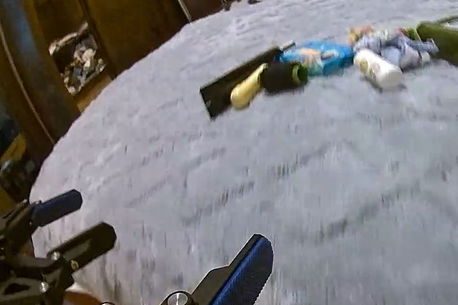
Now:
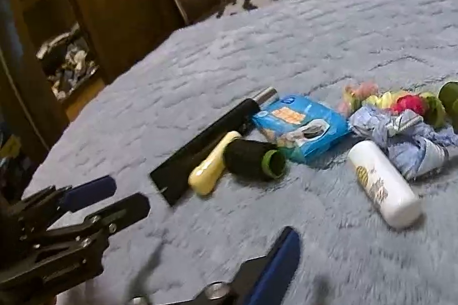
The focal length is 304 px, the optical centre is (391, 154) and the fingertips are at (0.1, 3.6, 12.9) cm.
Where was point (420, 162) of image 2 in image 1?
[401, 57]
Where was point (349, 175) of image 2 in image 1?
[355, 74]
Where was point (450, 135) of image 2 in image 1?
[422, 44]
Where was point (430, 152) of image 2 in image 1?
[408, 51]
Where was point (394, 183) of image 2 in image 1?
[384, 63]
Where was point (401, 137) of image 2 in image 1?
[389, 44]
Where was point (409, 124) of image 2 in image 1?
[394, 36]
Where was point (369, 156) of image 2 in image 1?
[368, 55]
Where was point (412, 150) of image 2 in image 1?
[396, 51]
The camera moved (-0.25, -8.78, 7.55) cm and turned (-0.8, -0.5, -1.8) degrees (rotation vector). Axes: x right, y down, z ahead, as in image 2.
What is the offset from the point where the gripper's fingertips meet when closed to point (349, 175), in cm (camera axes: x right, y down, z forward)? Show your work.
Match in image 1: (355, 74)
Lens distortion: small
Corrected for the turn = (355, 74) rotated by (0.8, 0.5, 1.8) degrees = (360, 68)
Disparity in y = 68 − 175 = -107 px
Pixels from centre = 68 − 154 = -86 px
Depth = (focal length × move down − pixels from centre × move ahead) ÷ disparity = (304 × (-8.78) − (-86) × 7.55) ÷ (-107) = (-2669.12 − (-649.3)) ÷ (-107) = -2019.82 ÷ (-107) = 18.9 cm
Right of the camera = (x − centre x) × depth ÷ focal length = (349 − 391) × 18.9 ÷ 304 = -2.6 cm
Down from the camera = (y − centre y) × depth ÷ focal length = (175 − 154) × 18.9 ÷ 304 = 1.3 cm
Offset = (right, down, depth) − fingertips = (-2.6, 1.3, 18.9) − (0.1, 3.6, 12.9) = (-2.7, -2.3, 6.0) cm
Between the fingers? no
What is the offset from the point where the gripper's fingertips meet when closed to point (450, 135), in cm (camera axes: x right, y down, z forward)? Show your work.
Match in image 1: (422, 44)
Lens distortion: too large to triangulate
Estimated depth ≈ 17.1 cm
Right of the camera = (x − centre x) × depth ÷ focal length = (450 − 391) × 17.1 ÷ 304 = 3.3 cm
Down from the camera = (y − centre y) × depth ÷ focal length = (135 − 154) × 17.1 ÷ 304 = -1.1 cm
Offset = (right, down, depth) − fingertips = (3.3, -1.1, 17.1) − (0.1, 3.6, 12.9) = (3.2, -4.7, 4.2) cm
Between the fingers? no
